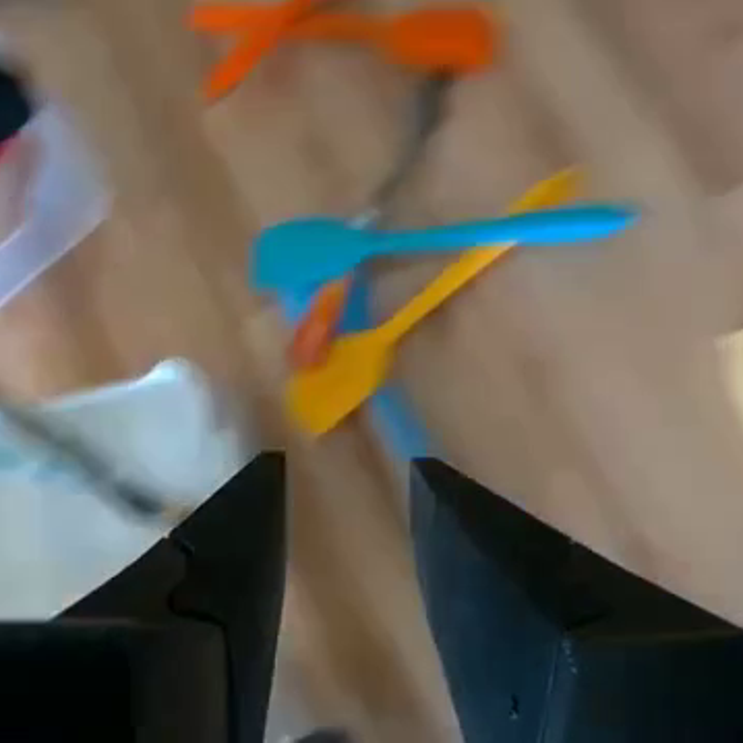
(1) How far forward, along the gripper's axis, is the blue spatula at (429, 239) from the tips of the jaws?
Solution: Close to 28.5 cm.
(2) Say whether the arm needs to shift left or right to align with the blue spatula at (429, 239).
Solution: Right, judging by the image.
